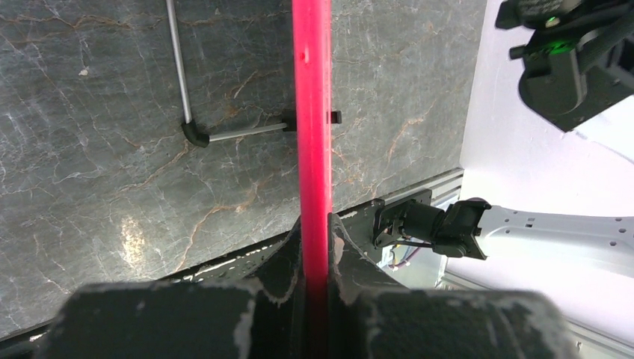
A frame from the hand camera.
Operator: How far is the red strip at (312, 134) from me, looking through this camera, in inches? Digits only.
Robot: 2.7
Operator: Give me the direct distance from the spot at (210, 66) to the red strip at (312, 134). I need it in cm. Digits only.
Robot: 22.3
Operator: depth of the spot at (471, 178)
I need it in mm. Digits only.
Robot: 797
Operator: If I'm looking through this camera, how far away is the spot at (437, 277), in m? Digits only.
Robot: 0.828
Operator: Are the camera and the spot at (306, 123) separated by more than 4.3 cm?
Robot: yep
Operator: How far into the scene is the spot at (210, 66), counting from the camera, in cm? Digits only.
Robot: 25.6
